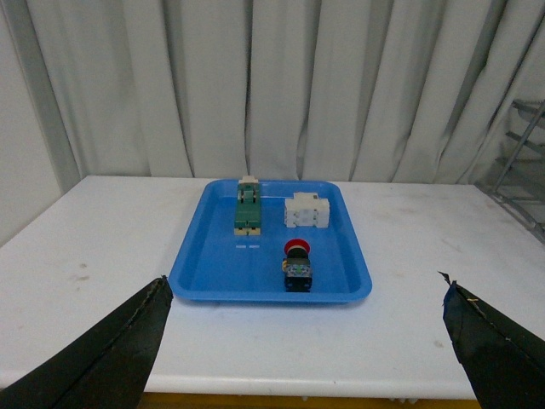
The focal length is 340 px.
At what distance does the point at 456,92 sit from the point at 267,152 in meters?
0.372

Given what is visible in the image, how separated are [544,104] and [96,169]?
35.07 inches

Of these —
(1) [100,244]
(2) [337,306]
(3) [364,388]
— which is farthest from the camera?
(1) [100,244]

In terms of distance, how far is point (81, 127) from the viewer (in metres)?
0.684

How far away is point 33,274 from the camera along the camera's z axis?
481 millimetres

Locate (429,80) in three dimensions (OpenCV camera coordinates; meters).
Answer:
(0.285, -0.234, 0.612)

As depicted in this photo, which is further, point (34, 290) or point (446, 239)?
point (446, 239)

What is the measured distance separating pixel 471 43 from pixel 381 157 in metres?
0.249

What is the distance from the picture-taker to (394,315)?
1.405 feet

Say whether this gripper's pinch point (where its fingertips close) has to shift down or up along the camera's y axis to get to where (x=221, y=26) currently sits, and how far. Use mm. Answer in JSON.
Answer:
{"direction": "up", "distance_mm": 328}

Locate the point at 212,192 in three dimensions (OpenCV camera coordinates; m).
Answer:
(-0.114, -0.033, 0.649)

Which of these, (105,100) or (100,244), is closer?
(100,244)

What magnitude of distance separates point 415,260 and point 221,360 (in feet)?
1.087

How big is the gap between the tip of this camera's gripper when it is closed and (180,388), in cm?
31.5

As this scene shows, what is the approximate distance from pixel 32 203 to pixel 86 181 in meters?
0.149

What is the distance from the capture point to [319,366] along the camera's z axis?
1.196 ft

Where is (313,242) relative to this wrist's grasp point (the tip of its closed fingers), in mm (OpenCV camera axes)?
(59, 33, 455)

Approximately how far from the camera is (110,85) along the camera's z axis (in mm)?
637

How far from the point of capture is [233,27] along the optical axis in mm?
568

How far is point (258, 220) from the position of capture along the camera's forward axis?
55.9cm

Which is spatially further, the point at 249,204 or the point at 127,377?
the point at 249,204

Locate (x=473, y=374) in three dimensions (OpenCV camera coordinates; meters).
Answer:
(0.052, 0.043, 0.087)

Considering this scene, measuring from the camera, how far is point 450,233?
0.590m

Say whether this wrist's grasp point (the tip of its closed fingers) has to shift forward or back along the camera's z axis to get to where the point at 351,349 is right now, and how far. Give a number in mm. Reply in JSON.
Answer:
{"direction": "forward", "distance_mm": 282}

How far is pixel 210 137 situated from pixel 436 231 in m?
0.462

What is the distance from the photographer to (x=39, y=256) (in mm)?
520

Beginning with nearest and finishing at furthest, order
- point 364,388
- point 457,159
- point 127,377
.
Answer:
point 127,377
point 364,388
point 457,159
